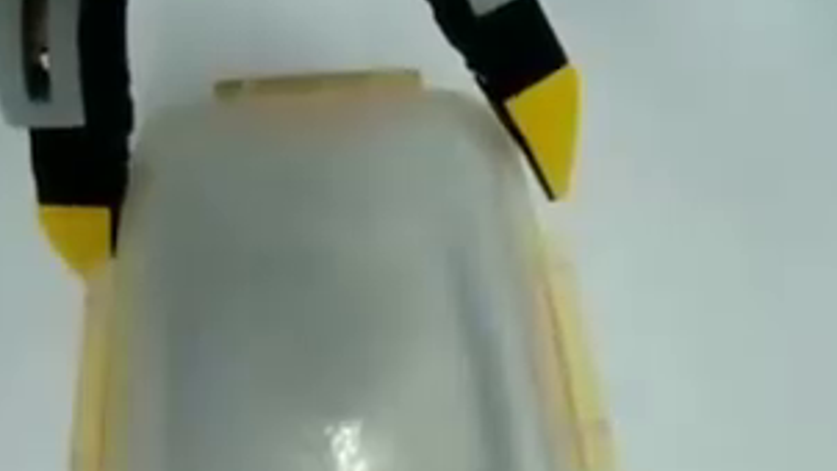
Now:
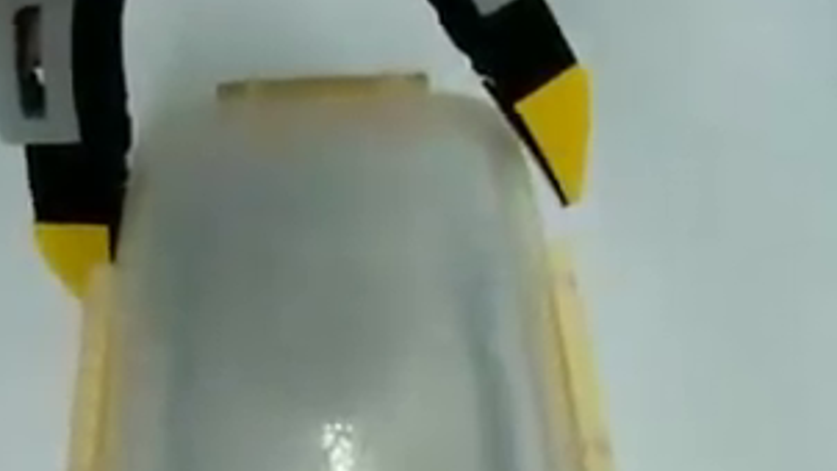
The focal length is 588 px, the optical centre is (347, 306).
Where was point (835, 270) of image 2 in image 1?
[801, 109]
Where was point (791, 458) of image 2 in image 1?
[789, 225]
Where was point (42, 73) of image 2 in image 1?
on the gripper
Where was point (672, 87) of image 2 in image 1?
out of view
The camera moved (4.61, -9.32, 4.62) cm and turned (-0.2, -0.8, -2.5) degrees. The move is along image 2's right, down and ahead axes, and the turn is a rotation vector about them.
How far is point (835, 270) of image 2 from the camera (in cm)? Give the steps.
Same point in image 1: (801, 109)
Lens distortion: too large to triangulate
Depth ~ 22.0 cm
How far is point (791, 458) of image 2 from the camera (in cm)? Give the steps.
Same point in image 1: (789, 225)
Lens distortion: too large to triangulate
Depth ~ 18.2 cm
